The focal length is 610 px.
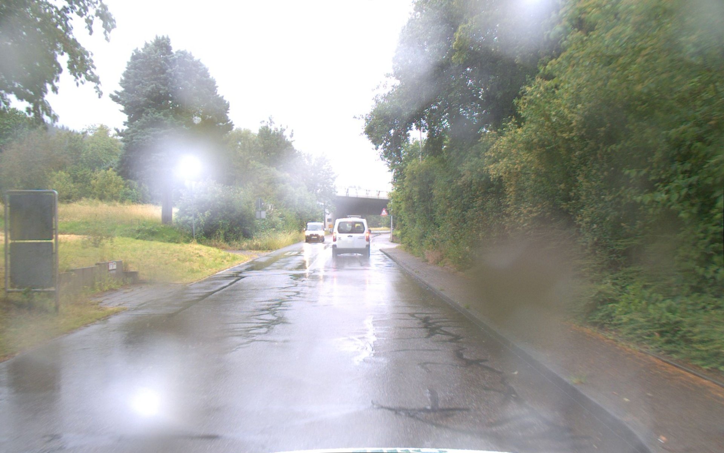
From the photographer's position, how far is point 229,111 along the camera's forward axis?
4310cm

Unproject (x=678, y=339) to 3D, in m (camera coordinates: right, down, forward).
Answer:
(3.28, 1.18, 6.42)

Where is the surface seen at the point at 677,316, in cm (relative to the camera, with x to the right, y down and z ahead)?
(316, 92, 623)

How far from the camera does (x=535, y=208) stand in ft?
39.8

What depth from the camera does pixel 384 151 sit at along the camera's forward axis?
22201 millimetres

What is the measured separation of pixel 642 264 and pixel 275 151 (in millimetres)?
73105

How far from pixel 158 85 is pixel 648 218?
36.5 metres

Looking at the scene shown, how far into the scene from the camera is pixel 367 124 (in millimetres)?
22526

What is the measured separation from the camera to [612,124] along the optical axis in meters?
8.76

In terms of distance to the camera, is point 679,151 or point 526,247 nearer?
point 679,151

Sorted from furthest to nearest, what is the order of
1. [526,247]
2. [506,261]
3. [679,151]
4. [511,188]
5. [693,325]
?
[506,261] → [511,188] → [526,247] → [679,151] → [693,325]

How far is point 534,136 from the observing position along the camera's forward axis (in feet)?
33.5

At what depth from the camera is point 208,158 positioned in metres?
43.0

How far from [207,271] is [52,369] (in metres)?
10.2

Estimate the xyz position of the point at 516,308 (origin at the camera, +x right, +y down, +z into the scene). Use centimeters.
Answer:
(249, 136, 1018)

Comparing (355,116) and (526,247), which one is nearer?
(526,247)

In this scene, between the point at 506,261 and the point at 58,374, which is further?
the point at 506,261

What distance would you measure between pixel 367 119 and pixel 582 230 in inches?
519

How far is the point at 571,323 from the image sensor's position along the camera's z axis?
28.2 ft

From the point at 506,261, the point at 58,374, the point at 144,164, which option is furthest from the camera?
the point at 144,164

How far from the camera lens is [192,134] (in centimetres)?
3983

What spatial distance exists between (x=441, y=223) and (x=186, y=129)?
21.1 meters

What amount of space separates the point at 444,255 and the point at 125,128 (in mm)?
28836
